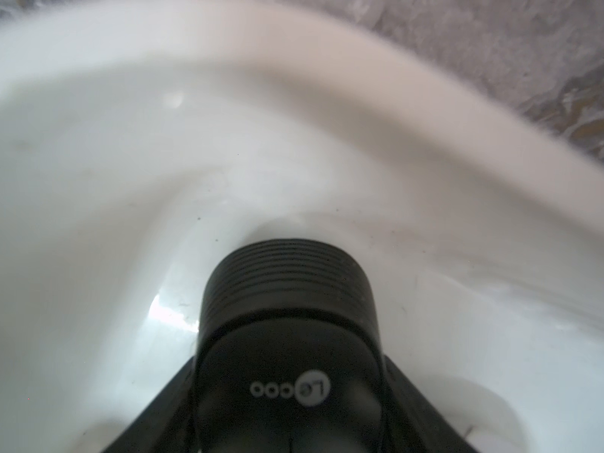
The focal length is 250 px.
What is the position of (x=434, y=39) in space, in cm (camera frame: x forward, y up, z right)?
(8.6, 5.8, 4.4)

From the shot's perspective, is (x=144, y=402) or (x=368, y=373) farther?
(x=144, y=402)

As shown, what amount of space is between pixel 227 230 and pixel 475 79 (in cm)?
9.9

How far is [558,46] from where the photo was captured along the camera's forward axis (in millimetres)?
88

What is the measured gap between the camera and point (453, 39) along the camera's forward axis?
0.282 feet

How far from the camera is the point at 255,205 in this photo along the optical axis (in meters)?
0.090

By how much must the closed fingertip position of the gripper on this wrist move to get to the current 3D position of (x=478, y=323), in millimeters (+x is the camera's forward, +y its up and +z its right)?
(6, 15, 72)

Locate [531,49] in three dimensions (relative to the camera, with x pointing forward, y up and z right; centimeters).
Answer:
(8.8, 5.5, 7.7)

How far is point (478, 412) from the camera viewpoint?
0.354 ft

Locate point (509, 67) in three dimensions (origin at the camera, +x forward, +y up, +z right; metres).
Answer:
(0.088, 0.050, 0.070)

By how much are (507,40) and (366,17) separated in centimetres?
4.8

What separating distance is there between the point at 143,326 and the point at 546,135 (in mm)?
160

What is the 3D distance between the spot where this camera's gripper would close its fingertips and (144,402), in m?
0.062

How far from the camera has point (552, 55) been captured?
0.290ft

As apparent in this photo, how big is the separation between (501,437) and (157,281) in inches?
5.97

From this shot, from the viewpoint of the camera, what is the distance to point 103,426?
0.332ft

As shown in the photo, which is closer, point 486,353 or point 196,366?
point 196,366

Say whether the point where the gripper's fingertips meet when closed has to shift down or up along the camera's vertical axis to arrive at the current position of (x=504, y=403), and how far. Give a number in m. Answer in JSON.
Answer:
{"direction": "down", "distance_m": 0.018}

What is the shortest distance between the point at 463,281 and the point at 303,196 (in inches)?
2.66

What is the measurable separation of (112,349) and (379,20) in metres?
0.148

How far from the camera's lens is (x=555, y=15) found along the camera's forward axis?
0.284 feet

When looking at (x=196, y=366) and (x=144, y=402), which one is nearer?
(x=196, y=366)

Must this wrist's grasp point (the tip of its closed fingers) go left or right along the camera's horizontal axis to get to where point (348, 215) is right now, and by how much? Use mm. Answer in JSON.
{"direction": "right", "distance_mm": 20}

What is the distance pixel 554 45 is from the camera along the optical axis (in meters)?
0.088

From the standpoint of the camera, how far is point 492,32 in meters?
0.086
